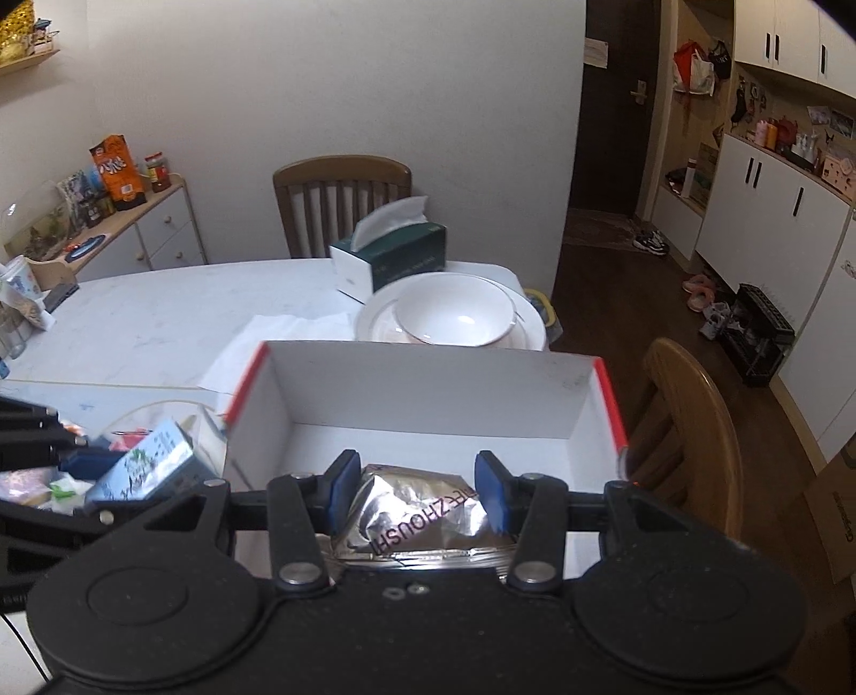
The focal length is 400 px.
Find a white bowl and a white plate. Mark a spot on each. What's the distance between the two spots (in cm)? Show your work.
White bowl: at (447, 307), depth ≈ 41.0 cm
White plate: at (375, 324), depth ≈ 44.1 cm
Difference in the image plane ≈ 7.9 cm
Depth difference = 44.1 − 41.0 = 3.1 cm
Distance = √(difference in the image plane² + depth difference²) = √(7.9² + 3.1²) = 8.5 cm
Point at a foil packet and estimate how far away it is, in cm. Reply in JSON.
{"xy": [408, 519], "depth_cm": 11.9}
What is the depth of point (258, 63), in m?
0.852
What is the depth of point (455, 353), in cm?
30.8
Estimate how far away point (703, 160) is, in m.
1.761
